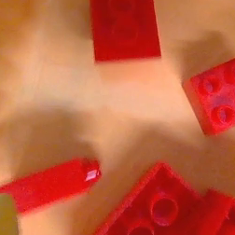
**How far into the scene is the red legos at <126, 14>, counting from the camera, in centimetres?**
18.2 cm

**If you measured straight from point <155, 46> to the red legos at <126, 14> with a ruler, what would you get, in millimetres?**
22 mm

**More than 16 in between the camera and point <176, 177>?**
no

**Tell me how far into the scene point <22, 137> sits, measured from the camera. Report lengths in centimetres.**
19.8 cm

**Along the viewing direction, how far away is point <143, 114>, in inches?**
7.9 in

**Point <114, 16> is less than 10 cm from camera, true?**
no

